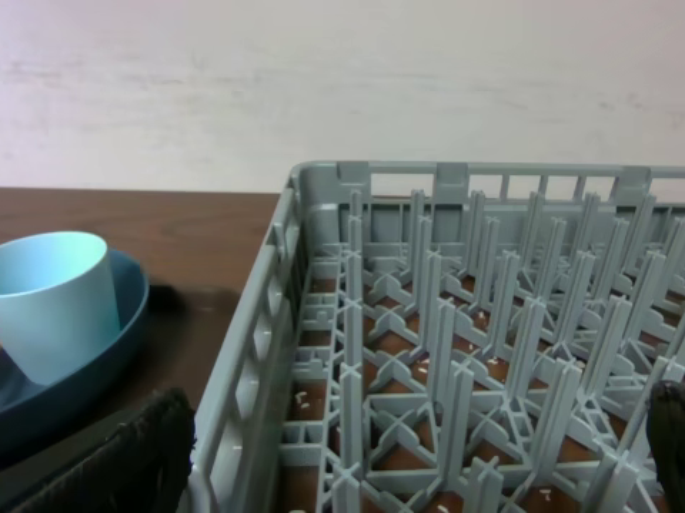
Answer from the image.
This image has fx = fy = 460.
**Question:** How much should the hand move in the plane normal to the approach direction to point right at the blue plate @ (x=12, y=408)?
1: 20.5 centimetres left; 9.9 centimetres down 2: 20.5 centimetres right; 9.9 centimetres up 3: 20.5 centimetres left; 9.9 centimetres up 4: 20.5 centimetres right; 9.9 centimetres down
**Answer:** 1: 20.5 centimetres left; 9.9 centimetres down

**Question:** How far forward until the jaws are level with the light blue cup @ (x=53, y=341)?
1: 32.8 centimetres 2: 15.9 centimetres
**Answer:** 2: 15.9 centimetres

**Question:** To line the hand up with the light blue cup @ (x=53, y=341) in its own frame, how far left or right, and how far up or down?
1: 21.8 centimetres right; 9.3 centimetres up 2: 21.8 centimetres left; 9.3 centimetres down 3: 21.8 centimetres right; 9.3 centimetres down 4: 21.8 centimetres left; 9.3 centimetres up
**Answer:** 2: 21.8 centimetres left; 9.3 centimetres down

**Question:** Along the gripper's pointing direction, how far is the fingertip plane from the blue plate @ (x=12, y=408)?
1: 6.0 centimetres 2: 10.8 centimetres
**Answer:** 2: 10.8 centimetres

